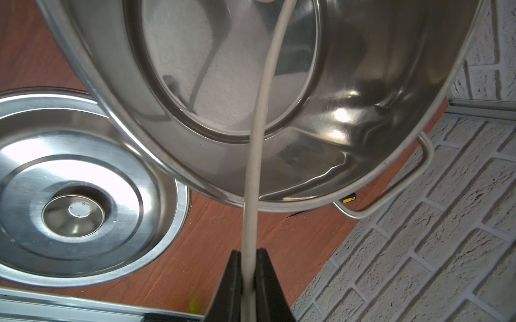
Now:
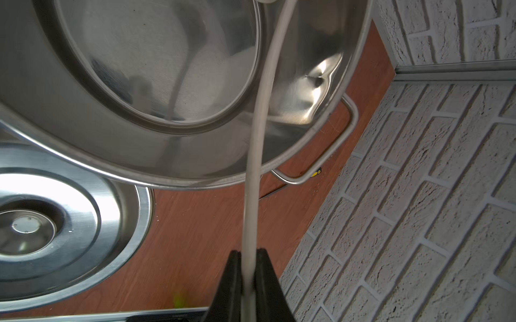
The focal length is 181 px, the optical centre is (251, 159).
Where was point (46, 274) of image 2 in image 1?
[87, 259]
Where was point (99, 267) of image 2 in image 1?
[131, 260]
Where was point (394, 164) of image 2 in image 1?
[439, 203]
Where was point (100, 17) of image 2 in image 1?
[176, 26]
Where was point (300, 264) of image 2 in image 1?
[318, 291]
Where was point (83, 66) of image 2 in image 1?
[154, 70]
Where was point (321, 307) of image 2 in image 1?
out of view
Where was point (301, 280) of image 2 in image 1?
[317, 309]
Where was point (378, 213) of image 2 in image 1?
[415, 254]
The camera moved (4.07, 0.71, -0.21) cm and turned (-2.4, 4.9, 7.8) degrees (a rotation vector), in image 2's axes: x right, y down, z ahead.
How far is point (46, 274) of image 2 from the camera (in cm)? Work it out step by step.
Match in image 1: (87, 259)
Lens distortion: small, but non-square pixels can throw off triangulation
Estimated depth: about 23.3 cm
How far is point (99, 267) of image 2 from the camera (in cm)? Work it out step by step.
Match in image 1: (131, 260)
Lens distortion: small, but non-square pixels can throw off triangulation
Estimated depth: about 26.9 cm
